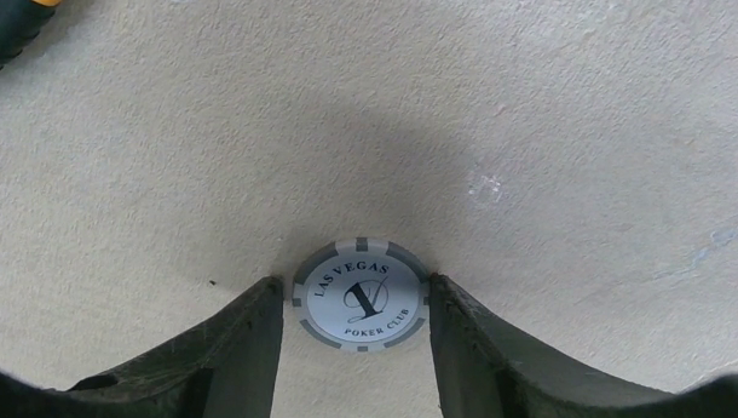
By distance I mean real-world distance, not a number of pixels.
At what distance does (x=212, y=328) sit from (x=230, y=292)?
0.05m

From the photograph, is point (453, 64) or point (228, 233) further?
point (228, 233)

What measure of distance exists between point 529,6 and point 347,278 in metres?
0.08

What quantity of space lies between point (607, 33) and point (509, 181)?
0.134ft

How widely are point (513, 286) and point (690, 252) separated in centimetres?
5.0

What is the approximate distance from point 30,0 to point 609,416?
115mm

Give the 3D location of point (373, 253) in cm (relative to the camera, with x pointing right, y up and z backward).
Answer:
(0.1, -1.2, -14.5)

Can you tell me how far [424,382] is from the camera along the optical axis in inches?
6.79

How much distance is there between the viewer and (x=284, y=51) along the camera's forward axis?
0.383ft

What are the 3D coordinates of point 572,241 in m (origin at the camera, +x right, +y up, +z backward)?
(0.056, -0.009, -0.145)

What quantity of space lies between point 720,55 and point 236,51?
110mm

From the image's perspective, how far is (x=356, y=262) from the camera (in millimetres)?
146

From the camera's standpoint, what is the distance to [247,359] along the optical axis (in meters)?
0.10

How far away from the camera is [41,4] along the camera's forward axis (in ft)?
0.33

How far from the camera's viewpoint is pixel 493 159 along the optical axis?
0.13 meters

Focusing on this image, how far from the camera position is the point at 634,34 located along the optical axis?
0.12m

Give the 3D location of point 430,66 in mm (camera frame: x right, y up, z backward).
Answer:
(14, 33, -119)

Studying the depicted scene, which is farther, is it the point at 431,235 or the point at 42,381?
the point at 42,381

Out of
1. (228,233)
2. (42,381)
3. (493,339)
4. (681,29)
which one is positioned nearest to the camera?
(493,339)

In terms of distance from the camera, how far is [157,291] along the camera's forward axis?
0.15 metres

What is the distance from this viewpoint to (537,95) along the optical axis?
123 millimetres

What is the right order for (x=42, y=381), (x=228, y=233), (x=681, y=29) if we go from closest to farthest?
(x=681, y=29)
(x=228, y=233)
(x=42, y=381)

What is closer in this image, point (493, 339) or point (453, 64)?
point (493, 339)
